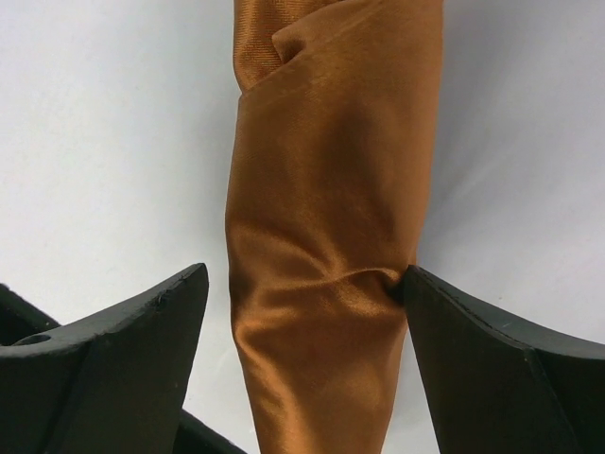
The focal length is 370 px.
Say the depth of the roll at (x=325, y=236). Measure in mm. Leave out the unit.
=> 129
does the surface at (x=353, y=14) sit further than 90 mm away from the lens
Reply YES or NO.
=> YES
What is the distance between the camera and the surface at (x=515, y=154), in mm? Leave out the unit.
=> 149
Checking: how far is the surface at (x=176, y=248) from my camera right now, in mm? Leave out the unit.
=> 178
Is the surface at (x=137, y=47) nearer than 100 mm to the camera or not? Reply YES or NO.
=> NO
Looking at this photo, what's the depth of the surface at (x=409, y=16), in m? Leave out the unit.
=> 0.111
